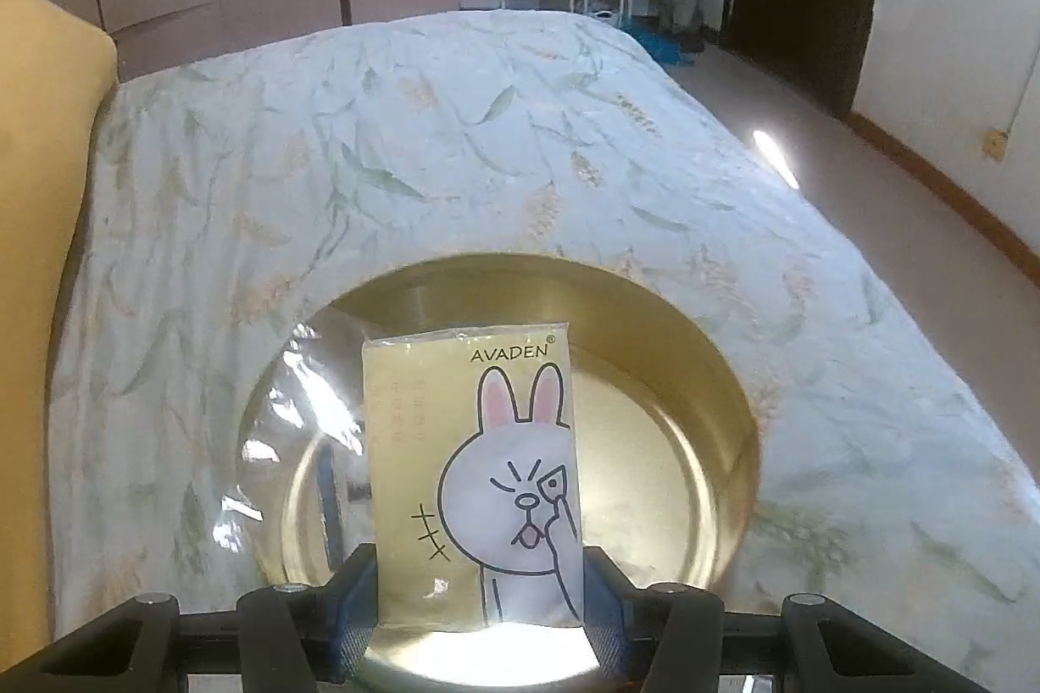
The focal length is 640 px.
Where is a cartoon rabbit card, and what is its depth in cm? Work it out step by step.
Location: (470, 440)
Endpoints: (464, 329), (483, 626)
Size in the image = sqrt((483 - 464)^2 + (626 - 329)^2) = 298 px
Real size ≈ 6.4 cm
Depth = focal length * real size / size in the image = 640 * 6.4 / 298 = 13.7 cm
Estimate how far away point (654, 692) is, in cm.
7.0
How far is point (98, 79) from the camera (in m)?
0.662
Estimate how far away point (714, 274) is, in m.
0.490
